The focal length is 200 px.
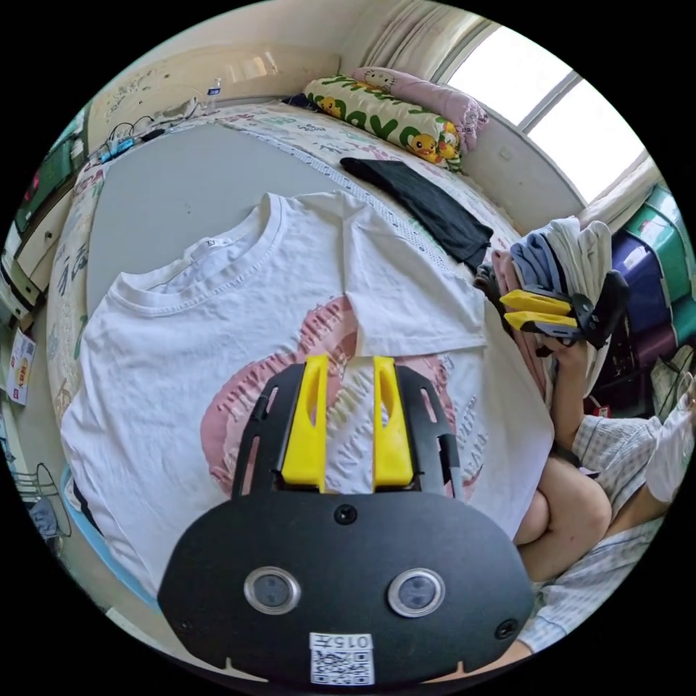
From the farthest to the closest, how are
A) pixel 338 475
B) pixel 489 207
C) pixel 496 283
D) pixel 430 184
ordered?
pixel 489 207
pixel 430 184
pixel 496 283
pixel 338 475

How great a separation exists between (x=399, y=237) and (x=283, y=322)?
0.275 m

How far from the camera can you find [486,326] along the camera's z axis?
336 millimetres

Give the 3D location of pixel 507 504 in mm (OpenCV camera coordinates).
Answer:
(268, 256, 225)

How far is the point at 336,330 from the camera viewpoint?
236mm

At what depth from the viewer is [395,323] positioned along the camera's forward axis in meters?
0.264

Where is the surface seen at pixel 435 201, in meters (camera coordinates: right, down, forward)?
(0.269, -0.479, 0.501)

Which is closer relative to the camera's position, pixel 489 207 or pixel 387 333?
pixel 387 333

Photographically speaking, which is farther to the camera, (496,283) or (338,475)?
(496,283)

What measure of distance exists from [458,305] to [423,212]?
311 mm

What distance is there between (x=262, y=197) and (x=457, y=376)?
453mm

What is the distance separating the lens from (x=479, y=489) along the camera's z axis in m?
0.224

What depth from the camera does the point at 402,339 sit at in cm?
25.9

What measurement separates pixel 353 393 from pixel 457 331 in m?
0.209

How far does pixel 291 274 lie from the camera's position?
24.2cm

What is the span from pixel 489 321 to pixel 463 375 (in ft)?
0.507

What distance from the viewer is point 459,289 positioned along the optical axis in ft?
1.118

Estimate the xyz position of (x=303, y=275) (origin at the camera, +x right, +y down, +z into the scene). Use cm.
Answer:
(-6.0, -10.2, 24.8)

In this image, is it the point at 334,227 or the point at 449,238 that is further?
the point at 449,238

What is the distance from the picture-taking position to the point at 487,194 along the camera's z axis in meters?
1.072

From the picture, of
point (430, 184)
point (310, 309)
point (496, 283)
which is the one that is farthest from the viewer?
point (430, 184)

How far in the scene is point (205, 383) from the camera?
16.9 cm

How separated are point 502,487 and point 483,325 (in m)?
0.290
